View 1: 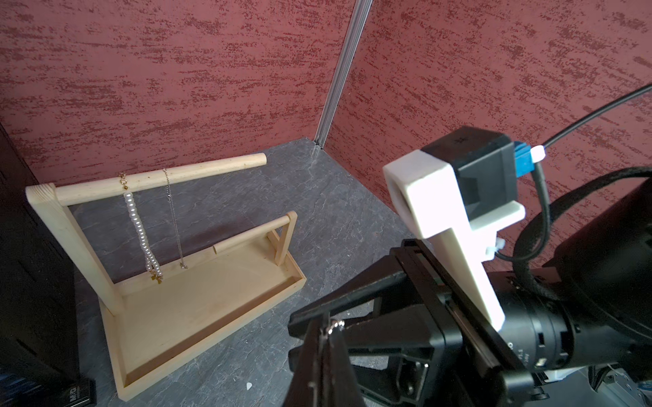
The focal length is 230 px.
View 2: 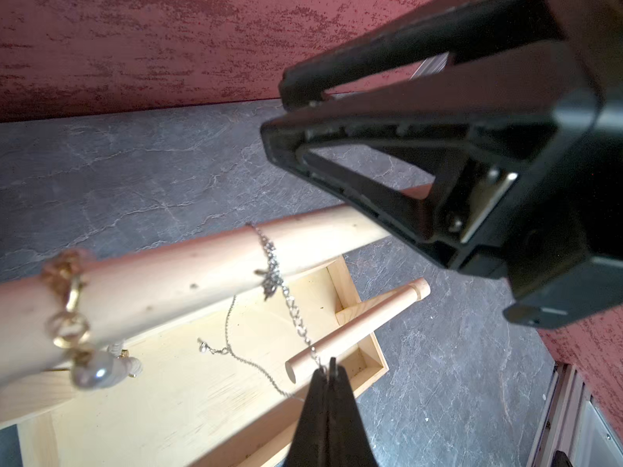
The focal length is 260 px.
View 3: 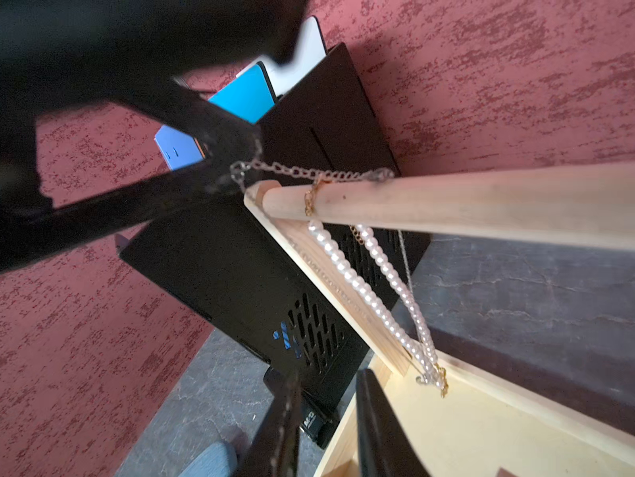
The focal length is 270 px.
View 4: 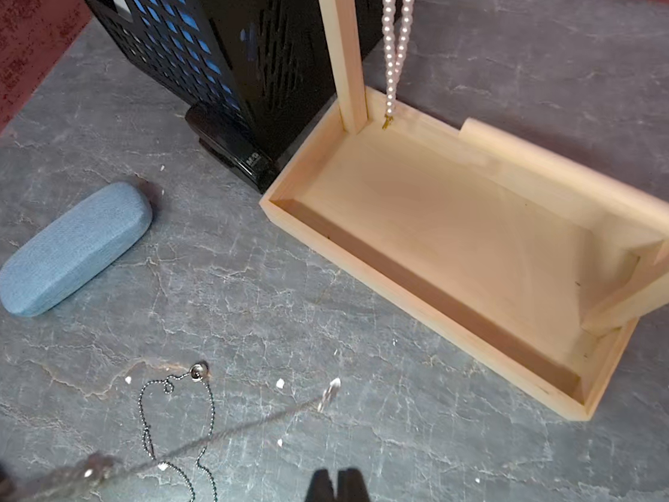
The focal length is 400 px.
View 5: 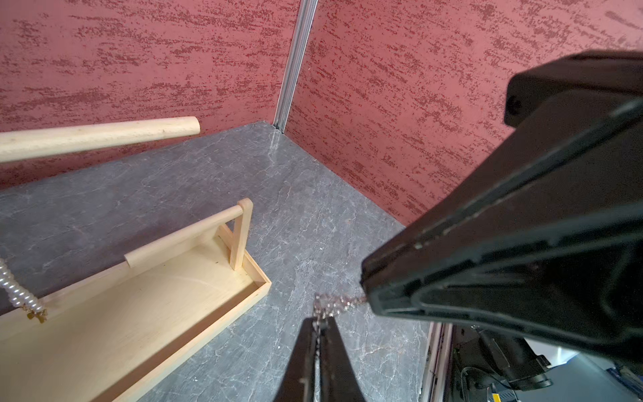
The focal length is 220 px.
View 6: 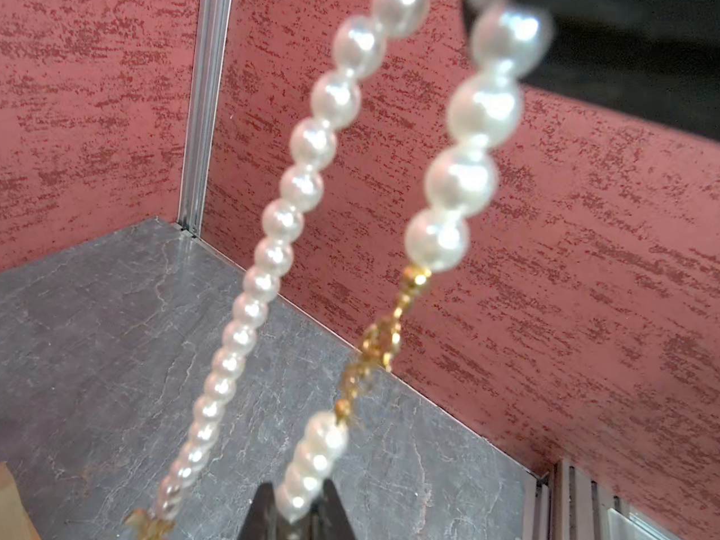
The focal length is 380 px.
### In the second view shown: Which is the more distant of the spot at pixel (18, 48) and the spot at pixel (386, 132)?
The spot at pixel (18, 48)

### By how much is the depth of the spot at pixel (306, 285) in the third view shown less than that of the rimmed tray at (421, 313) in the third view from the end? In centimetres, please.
5.7 cm

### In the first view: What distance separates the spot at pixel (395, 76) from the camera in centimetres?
About 69.6 cm

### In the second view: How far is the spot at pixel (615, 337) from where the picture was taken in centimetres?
About 50.0 cm

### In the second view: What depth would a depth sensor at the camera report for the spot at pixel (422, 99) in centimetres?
About 6.1 cm

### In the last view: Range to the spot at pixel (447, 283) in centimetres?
About 57.2 cm

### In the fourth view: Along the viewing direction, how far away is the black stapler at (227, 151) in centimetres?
About 39.3 cm

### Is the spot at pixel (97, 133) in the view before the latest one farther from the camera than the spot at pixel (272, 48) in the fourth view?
No

